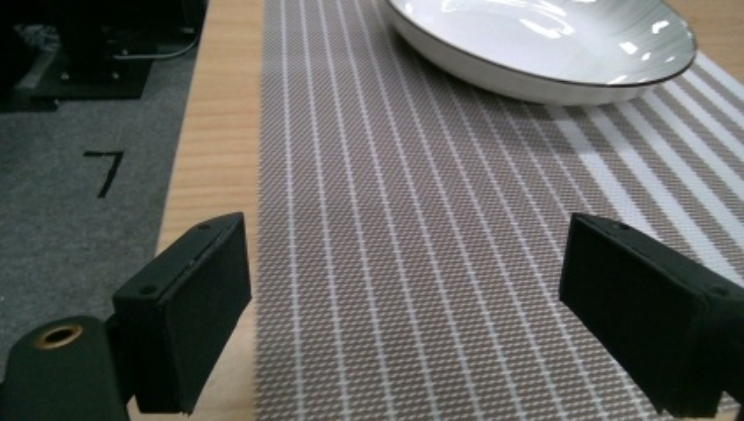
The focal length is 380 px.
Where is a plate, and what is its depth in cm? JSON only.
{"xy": [544, 39], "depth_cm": 25.8}
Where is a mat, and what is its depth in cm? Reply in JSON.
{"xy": [395, 220], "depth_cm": 15.1}
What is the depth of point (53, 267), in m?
0.797
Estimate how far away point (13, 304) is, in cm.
74.3
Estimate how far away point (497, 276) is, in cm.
13.9
